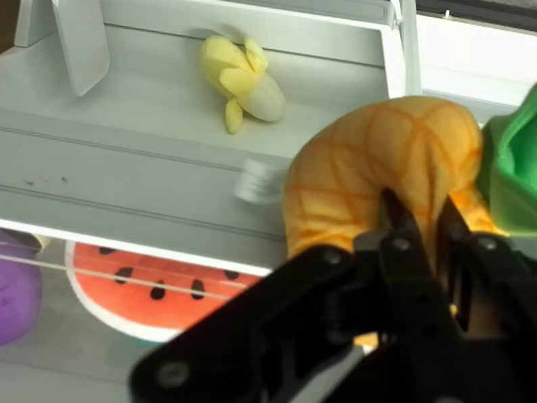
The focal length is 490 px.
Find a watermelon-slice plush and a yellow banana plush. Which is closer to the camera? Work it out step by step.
Watermelon-slice plush: pixel (149, 293), depth ≈ 29.1 cm
Yellow banana plush: pixel (233, 66), depth ≈ 59.2 cm
Depths: 29.1 < 59.2
Closer to the camera: watermelon-slice plush
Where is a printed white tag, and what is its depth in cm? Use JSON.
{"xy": [263, 177], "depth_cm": 27.9}
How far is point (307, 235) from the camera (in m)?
0.175
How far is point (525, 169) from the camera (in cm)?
16.8
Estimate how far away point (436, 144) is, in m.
0.159
